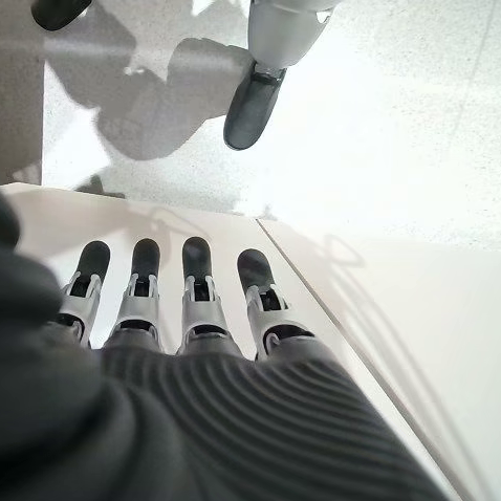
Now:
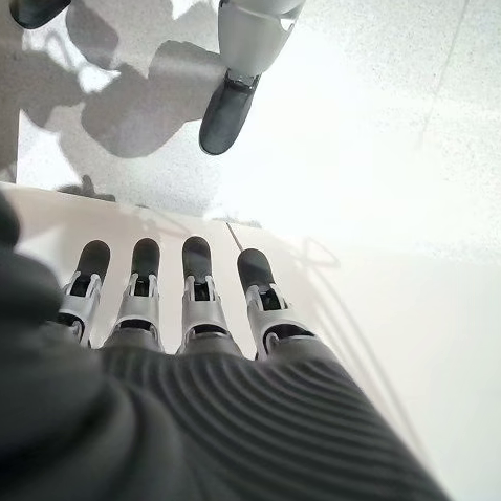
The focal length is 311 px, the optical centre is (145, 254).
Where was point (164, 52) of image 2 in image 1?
[185, 48]
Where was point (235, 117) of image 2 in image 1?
[261, 111]
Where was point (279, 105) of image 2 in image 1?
[306, 96]
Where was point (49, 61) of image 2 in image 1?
[71, 62]
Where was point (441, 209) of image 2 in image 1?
[478, 198]
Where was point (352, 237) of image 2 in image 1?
[385, 230]
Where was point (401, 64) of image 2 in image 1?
[434, 49]
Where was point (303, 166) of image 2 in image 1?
[332, 157]
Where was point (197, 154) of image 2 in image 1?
[222, 150]
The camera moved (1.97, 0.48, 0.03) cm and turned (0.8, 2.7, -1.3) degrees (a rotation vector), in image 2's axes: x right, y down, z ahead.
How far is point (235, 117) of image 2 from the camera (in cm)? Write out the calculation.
Match in image 1: (261, 111)
Lens distortion: small
With the camera's turn undone = (261, 111) rotated by (-0.8, -2.7, 1.3) degrees = (247, 121)
Disparity in x = 247 - 235 = 12 px
Pixels from centre = 247 - 145 = 102 px
Depth = (focal length * move right - pixels from centre * move ahead) / disparity = (311 * 1.97 - 102 * 0.03) / 12 = (612.67 - 3.06) / 12 = 609.61 / 12 = 50.8 cm
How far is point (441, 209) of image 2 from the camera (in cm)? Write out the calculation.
Match in image 1: (478, 198)
Lens distortion: too large to triangulate
Depth by eye: about 54.4 cm
